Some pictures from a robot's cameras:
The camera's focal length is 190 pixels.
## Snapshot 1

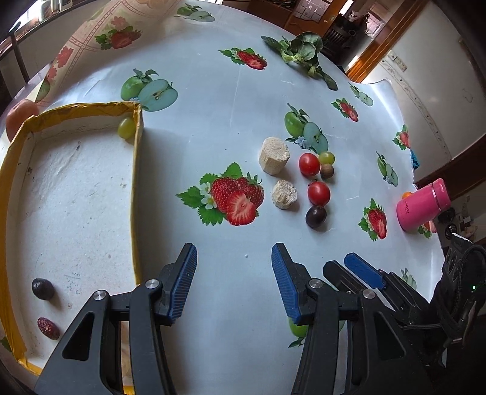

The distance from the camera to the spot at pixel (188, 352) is one hundred twenty-seven millimetres.
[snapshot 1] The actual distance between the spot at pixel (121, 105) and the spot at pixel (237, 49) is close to two hundred forty-four millimetres.
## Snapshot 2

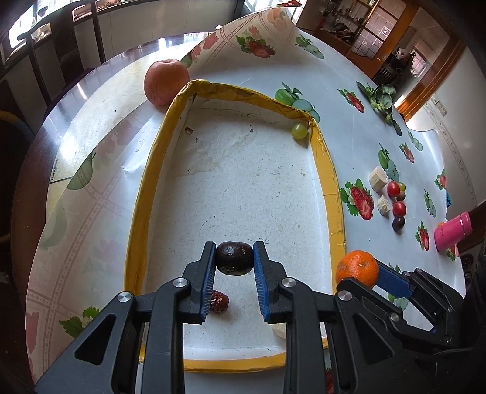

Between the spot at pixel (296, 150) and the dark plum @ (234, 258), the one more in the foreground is the dark plum @ (234, 258).
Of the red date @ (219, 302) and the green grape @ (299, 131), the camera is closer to the red date.
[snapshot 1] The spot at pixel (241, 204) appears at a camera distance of two hundred two millimetres.
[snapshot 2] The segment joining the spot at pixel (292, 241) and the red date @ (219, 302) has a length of one hundred millimetres.
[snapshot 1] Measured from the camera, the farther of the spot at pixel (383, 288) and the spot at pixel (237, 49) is the spot at pixel (237, 49).
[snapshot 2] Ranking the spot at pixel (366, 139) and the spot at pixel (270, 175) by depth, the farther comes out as the spot at pixel (366, 139).
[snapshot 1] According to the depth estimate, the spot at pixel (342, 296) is seventy millimetres from the camera.
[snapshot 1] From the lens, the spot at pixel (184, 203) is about one hundred eighty-five millimetres away.
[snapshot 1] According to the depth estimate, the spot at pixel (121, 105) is one hundred sixty-four millimetres from the camera.
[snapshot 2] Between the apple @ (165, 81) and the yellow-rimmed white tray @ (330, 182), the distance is two hundred forty-three millimetres.
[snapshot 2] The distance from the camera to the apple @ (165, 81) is one hundred ninety-nine millimetres.
